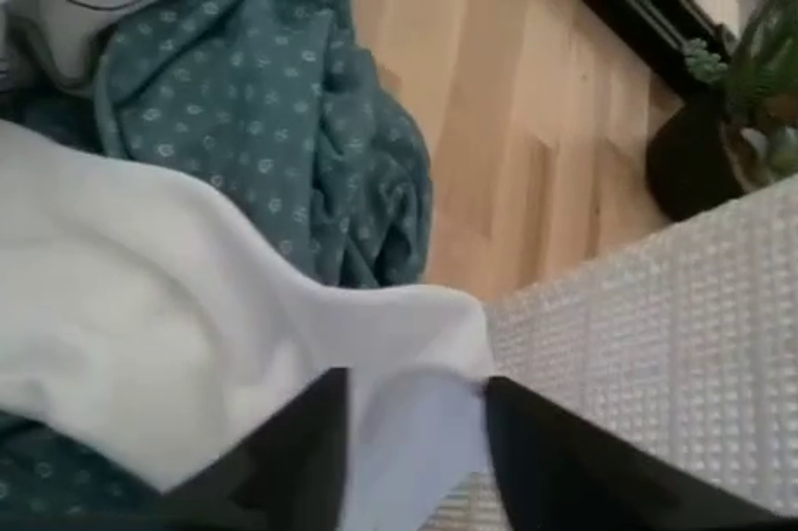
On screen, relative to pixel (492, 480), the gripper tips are higher.
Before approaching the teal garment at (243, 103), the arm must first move 3.9 centimetres left and 5.6 centimetres up.
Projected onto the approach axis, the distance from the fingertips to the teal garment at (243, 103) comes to 5.5 centimetres.
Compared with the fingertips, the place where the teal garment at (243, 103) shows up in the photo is higher.
